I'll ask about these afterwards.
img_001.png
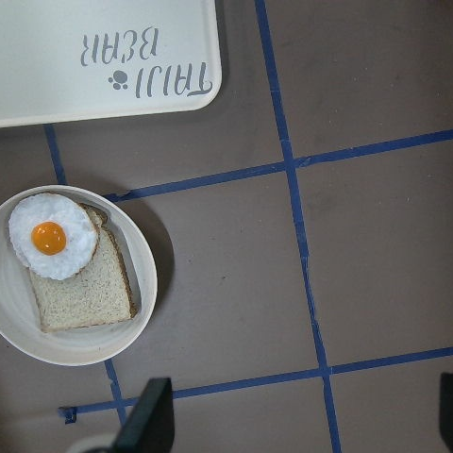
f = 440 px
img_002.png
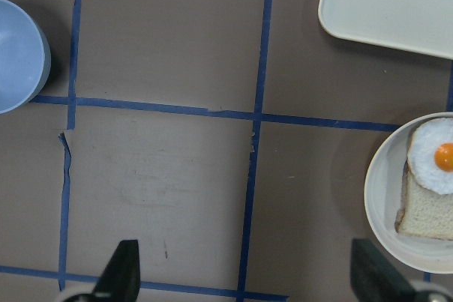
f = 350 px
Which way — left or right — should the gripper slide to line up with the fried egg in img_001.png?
left

